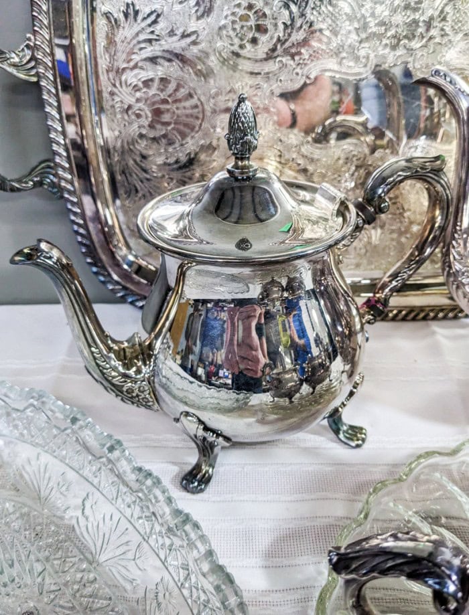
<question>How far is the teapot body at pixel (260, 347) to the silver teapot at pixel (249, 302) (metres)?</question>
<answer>0.03 metres</answer>
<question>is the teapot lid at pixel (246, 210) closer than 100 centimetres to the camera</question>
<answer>yes</answer>
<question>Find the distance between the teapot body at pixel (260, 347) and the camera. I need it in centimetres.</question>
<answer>47 centimetres</answer>
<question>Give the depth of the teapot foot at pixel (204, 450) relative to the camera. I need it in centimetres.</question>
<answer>52 centimetres</answer>
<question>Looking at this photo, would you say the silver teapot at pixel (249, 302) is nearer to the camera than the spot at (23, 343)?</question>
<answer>yes</answer>
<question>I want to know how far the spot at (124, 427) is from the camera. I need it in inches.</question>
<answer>23 inches</answer>
